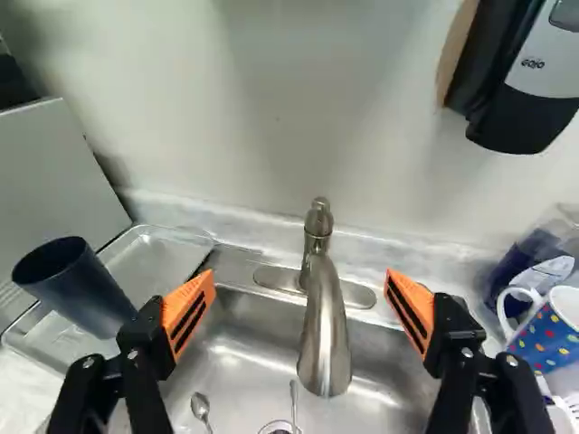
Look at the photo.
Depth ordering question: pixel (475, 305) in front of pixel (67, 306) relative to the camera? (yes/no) no
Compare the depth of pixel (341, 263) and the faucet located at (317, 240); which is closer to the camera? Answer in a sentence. Between pixel (341, 263) and the faucet located at (317, 240), the lens is nearest to the faucet located at (317, 240).
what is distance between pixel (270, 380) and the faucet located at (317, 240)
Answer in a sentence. The estimated distance from the faucet located at (317, 240) to pixel (270, 380) is 37.7cm.
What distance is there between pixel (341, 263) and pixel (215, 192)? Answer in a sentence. Measured point to point, pixel (341, 263) and pixel (215, 192) are 33.9cm apart.
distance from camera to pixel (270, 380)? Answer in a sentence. The camera sees pixel (270, 380) at a depth of 49.9cm.
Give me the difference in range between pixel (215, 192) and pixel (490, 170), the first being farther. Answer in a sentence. Depth-wise, pixel (215, 192) exceeds pixel (490, 170) by 16.6cm.
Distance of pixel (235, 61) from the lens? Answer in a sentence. Seen from the camera, pixel (235, 61) lies at a depth of 33.3cm.
